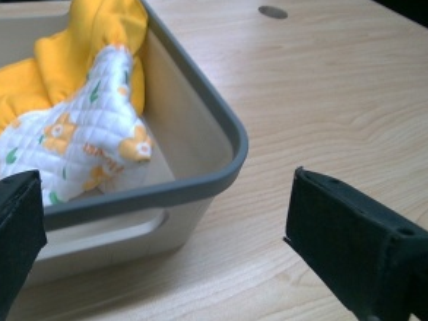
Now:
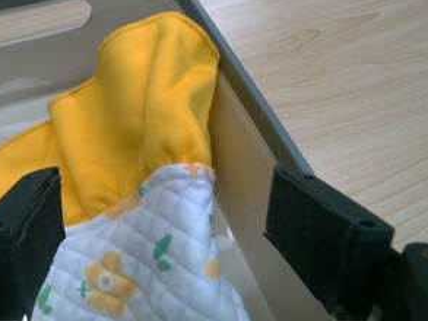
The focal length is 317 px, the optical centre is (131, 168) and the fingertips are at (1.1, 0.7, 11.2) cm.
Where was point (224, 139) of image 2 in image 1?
[154, 81]
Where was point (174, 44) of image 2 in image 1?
out of view
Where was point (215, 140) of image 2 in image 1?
[148, 82]
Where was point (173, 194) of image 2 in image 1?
[105, 62]
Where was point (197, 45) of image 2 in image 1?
[131, 3]
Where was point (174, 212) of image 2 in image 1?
[104, 70]
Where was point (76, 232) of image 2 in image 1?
[41, 114]
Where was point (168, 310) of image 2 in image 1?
[94, 118]
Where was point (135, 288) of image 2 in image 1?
[76, 127]
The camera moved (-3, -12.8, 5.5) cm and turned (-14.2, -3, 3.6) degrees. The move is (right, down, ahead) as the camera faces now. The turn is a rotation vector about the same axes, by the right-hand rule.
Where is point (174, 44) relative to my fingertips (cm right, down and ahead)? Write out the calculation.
Same point in image 1: out of view, so can't triangulate
Depth ≈ 14.5 cm
Right of the camera = (x - centre x) * depth / focal length = (174 - 131) * 14.5 / 317 = 2.0 cm
Down from the camera = (y - centre y) * depth / focal length = (44 - 168) * 14.5 / 317 = -5.7 cm
From the fingertips = (right, down, depth) - fingertips = (2.0, -5.7, 14.5) - (1.1, 0.7, 11.2) = (0.9, -6.4, 3.3) cm
Between the fingers? no
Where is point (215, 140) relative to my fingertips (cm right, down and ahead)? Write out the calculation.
Same point in image 1: (148, 82)
Lens distortion: small
Corrected for the turn = (148, 82) rotated by (14.2, 3, -3.6) degrees = (159, -13)
Parallax in y = -13 - 140 = -153 px
Pixels from centre = -13 - 168 = -181 px
Depth = (focal length * move down - pixels from centre * move ahead) / parallax = (317 * (-12.8) - (-181) * 5.5) / (-153) = (-4057.6 - (-995.5)) / (-153) = -3062.1 / (-153) = 20.0 cm
Right of the camera = (x - centre x) * depth / focal length = (215 - 131) * 20.0 / 317 = 5.3 cm
Down from the camera = (y - centre y) * depth / focal length = (140 - 168) * 20.0 / 317 = -1.8 cm
From the fingertips = (right, down, depth) - fingertips = (5.3, -1.8, 20.0) - (1.1, 0.7, 11.2) = (4.2, -2.5, 8.8) cm
Between the fingers? no
